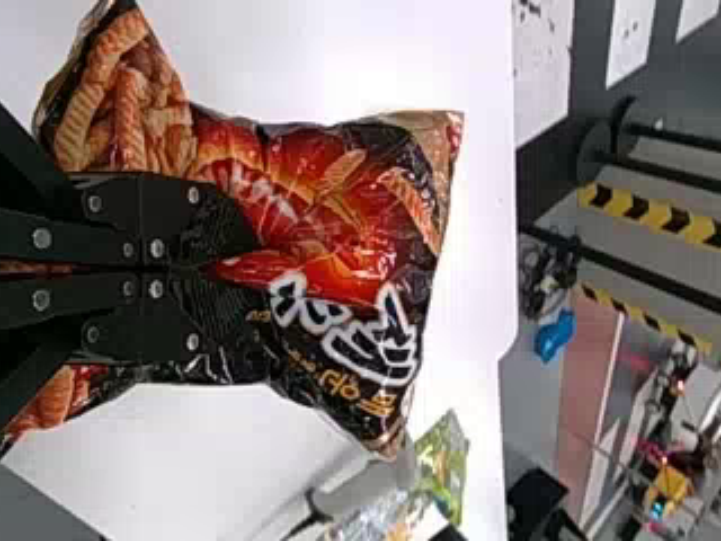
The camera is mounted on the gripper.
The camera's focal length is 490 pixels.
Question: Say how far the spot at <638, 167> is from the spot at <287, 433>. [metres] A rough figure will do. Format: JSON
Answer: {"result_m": 2.17}

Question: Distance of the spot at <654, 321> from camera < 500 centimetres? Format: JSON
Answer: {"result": true}

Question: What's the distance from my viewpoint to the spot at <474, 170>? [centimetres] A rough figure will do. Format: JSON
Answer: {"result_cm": 58}

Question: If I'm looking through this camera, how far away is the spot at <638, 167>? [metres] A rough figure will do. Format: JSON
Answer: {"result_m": 2.12}

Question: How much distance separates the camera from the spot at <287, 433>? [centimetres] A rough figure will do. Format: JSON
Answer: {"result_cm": 56}

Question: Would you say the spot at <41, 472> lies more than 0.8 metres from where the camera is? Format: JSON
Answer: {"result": false}

